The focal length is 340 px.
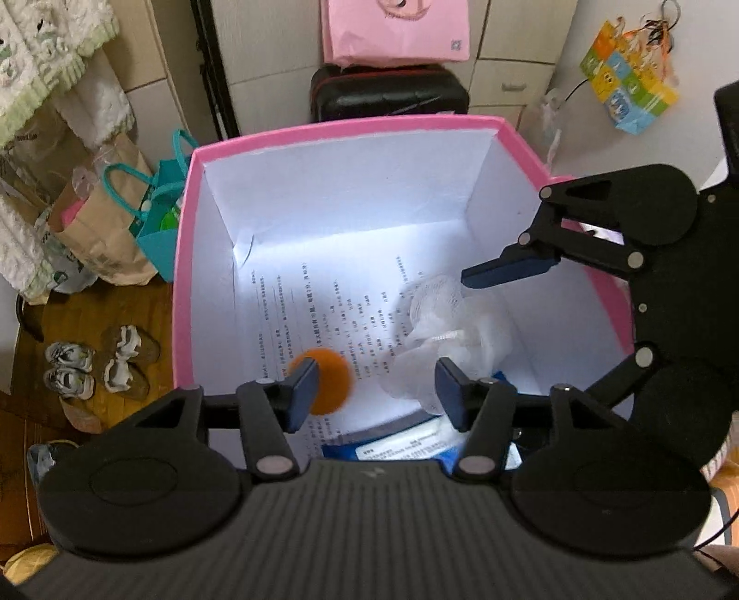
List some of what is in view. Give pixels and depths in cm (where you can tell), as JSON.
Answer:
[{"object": "pink bag", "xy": [396, 33], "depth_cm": 57.3}, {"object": "teal bag", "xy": [156, 221], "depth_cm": 70.5}, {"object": "black suitcase", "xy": [388, 94], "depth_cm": 64.1}, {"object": "orange ball", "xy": [325, 385]}, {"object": "pouf", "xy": [443, 333], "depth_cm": 18.8}, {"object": "blue-labelled packet", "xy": [415, 450], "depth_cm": 17.9}]

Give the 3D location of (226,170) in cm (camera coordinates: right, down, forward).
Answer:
(-8.9, -7.0, 18.8)

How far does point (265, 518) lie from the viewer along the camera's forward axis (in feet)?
0.14

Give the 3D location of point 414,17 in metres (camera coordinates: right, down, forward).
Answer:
(0.087, -0.559, 0.556)

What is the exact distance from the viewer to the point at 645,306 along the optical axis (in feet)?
0.32

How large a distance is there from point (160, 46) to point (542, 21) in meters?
1.07

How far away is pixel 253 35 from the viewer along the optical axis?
0.59m

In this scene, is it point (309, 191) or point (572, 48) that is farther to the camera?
point (572, 48)

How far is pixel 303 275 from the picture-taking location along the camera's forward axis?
25.3 centimetres

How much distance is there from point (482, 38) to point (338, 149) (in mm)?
883

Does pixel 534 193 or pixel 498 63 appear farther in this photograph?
pixel 498 63

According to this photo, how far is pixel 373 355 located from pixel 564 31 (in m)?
1.17

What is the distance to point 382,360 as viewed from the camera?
8.91 inches

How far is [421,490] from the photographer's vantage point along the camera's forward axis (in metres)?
0.05

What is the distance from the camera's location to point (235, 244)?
24.5 cm

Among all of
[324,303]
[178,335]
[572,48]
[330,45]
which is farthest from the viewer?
[572,48]

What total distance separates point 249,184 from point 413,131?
10.9 centimetres

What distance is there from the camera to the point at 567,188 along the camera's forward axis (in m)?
0.14
